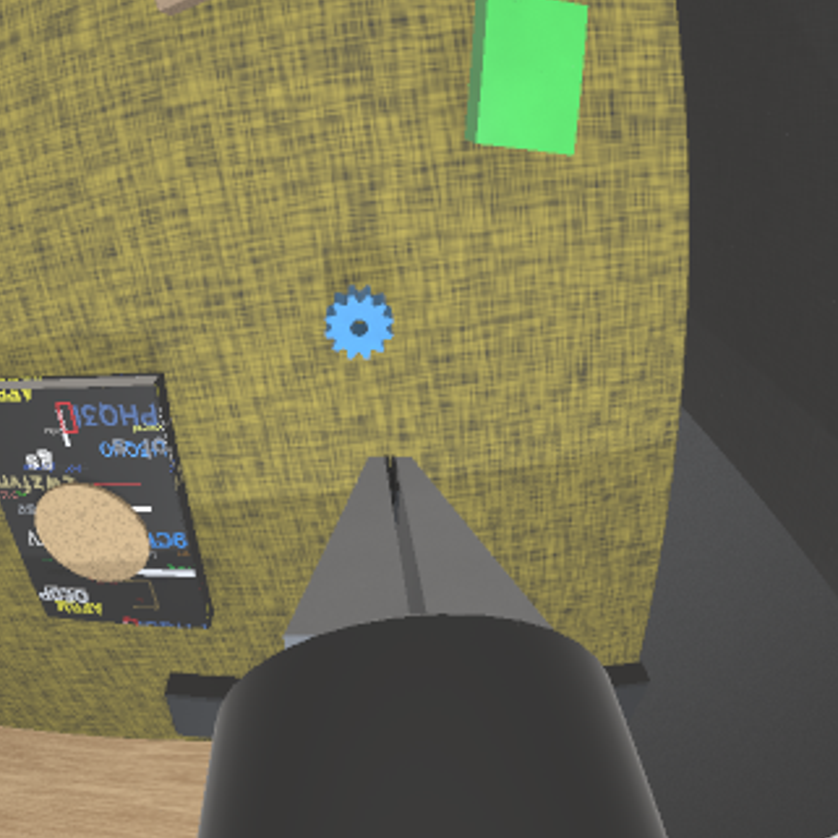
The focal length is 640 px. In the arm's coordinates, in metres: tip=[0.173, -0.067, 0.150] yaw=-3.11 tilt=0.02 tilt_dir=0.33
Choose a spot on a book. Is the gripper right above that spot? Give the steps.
Book: pixel (103, 452)
Where the gripper would land: (372, 268)
Gap right in the picture ≈ -0.171 m
Gap up in the picture ≈ -0.120 m
Picture right, in the arm's axes = (cos(yaw), sin(yaw)) = (cos(-3.11), sin(-3.11)) = (-1.000, -0.032)
Picture up, in the arm's axes = (-sin(yaw), cos(yaw)) = (0.032, -1.000)
Move = gap right · picture right + gap up · picture up = -0.171 · (-1.000, -0.032) + (-0.120) · (0.032, -1.000) = (0.167, 0.125) m
Goal = tip + move = (0.173, -0.067) + (0.167, 0.125) = (0.340, 0.058) m
Length of the move = √(0.167² + 0.125²) = 0.209 m
Lined up (within 0.02 m)? 0.209 ≥ 0.02, so no
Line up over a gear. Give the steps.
Gear: pixel (358, 332)
Where the gripper would land: (372, 268)
Gap right in the picture ≈ -0.006 m
Gap up in the picture ≈ -0.034 m
Picture right, in the arm's axes = (cos(yaw), sin(yaw)) = (cos(-3.11), sin(-3.11)) = (-1.000, -0.032)
Picture up, in the arm's axes = (-sin(yaw), cos(yaw)) = (0.032, -1.000)
Move = gap right · picture right + gap up · picture up = -0.006 · (-1.000, -0.032) + (-0.034) · (0.032, -1.000) = (0.005, 0.034) m
Goal = tip + move = (0.173, -0.067) + (0.005, 0.034) = (0.178, -0.033) m
Length of the move = √(0.005² + 0.034²) = 0.034 m
Lined up to begin with (within 0.02 m)? 0.034 ≥ 0.02, so no
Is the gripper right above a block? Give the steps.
Block: pixel (526, 71)
Where the gripper would land: (372, 268)
Gap right in the picture ≈ 0.072 m
Gap up in the picture ≈ 0.116 m
Picture right, in the arm's axes = (cos(yaw), sin(yaw)) = (cos(-3.11), sin(-3.11)) = (-1.000, -0.032)
Picture up, in the arm's axes = (-sin(yaw), cos(yaw)) = (0.032, -1.000)
Move = gap right · picture right + gap up · picture up = 0.072 · (-1.000, -0.032) + 0.116 · (0.032, -1.000) = (-0.068, -0.118) m
Goal = tip + move = (0.173, -0.067) + (-0.068, -0.118) = (0.105, -0.185) m
Length of the move = √((-0.068)² + (-0.118)²) = 0.136 m
Lined up (within 0.02 m)? 0.136 ≥ 0.02, so no
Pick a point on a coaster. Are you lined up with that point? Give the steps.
Coaster: pixel (92, 531)
Where the gripper would land: (372, 268)
Gap right in the picture ≈ -0.190 m
Gap up in the picture ≈ -0.185 m
Picture right, in the arm's axes = (cos(yaw), sin(yaw)) = (cos(-3.11), sin(-3.11)) = (-1.000, -0.032)
Picture up, in the arm's axes = (-sin(yaw), cos(yaw)) = (0.032, -1.000)
Move = gap right · picture right + gap up · picture up = -0.190 · (-1.000, -0.032) + (-0.185) · (0.032, -1.000) = (0.184, 0.191) m
Goal = tip + move = (0.173, -0.067) + (0.184, 0.191) = (0.357, 0.124) m
Length of the move = √(0.184² + 0.191²) = 0.265 m
Lined up (within 0.02 m)? 0.265 ≥ 0.02, so no
